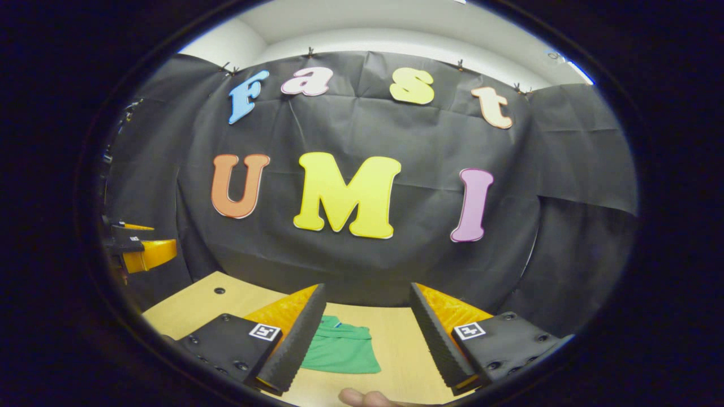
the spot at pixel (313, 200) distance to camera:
62.8 centimetres
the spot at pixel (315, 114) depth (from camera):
62.7 centimetres
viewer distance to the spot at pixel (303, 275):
63.4 centimetres
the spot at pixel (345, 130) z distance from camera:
63.2 centimetres
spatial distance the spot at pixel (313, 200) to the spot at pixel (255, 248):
33.5 centimetres
